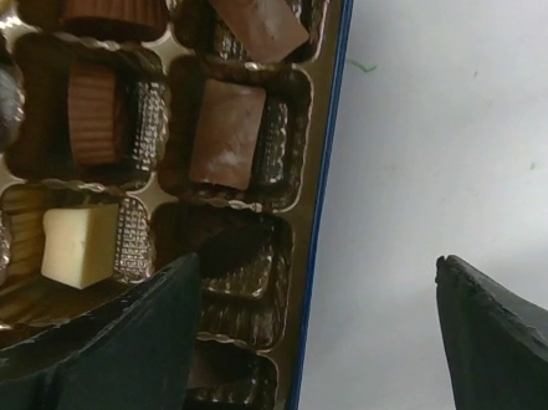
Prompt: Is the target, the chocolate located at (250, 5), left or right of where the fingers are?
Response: From what I can see, left.

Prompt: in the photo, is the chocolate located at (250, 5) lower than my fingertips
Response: No.

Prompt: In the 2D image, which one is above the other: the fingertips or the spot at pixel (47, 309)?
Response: In the 2D image, the fingertips are above the spot at pixel (47, 309).

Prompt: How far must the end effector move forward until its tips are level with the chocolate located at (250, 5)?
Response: Something like 80 millimetres.

